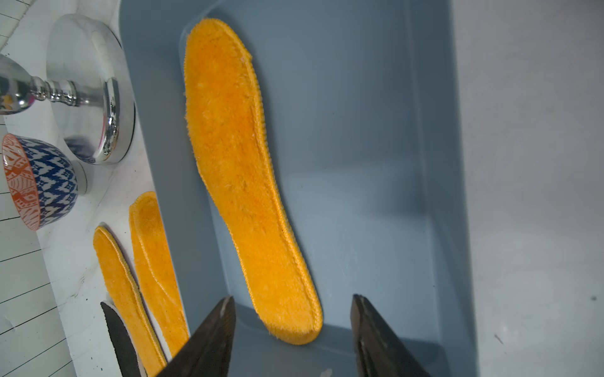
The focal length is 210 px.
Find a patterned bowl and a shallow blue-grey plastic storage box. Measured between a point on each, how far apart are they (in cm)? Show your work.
Patterned bowl: pixel (53, 193), depth ≈ 26.1 cm
Shallow blue-grey plastic storage box: pixel (353, 62), depth ≈ 11.9 cm
Offset in the image plane ≈ 33.9 cm
Depth offset = 26.1 − 11.9 = 14.2 cm
Distance = √(offset in the image plane² + depth offset²) = √(33.9² + 14.2²) = 36.8 cm
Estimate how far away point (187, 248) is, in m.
0.177
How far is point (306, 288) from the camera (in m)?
0.154
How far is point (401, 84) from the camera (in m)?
0.111
